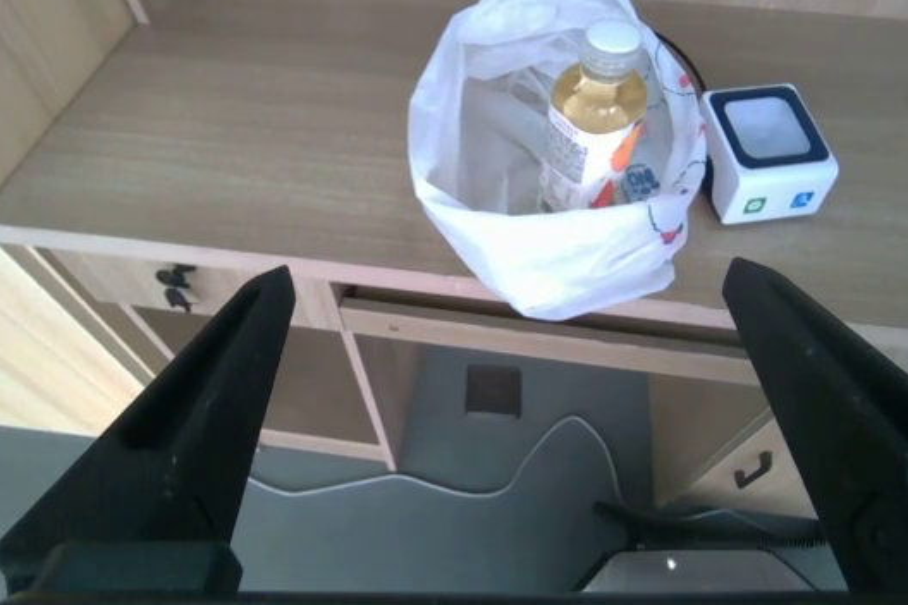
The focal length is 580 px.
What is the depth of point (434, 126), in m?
0.445
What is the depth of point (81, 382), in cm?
80.4
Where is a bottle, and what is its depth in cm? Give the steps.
Pixel: (597, 103)
Endpoints: (549, 112), (642, 124)
Apparent size = √((642 − 549)² + (124 − 112)²) = 94 px
True size ≈ 6.6 cm
Distance from the camera = focal length × true size ÷ apparent size = 580 × 6.6 ÷ 94 = 40.7 cm
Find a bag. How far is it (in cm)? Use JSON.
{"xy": [570, 262], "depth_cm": 39.5}
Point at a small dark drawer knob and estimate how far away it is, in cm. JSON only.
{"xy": [747, 478], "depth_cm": 78.1}
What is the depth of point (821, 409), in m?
0.096
